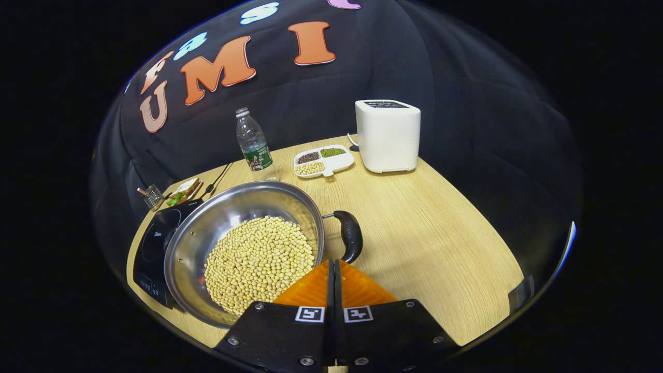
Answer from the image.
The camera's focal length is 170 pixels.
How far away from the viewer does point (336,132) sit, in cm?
64.7
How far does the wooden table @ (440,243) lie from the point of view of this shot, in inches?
7.4
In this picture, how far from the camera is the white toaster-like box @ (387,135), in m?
0.292
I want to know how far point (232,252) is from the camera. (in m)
0.221
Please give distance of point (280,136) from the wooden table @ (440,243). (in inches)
26.0
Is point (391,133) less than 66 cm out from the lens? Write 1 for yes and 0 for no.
1
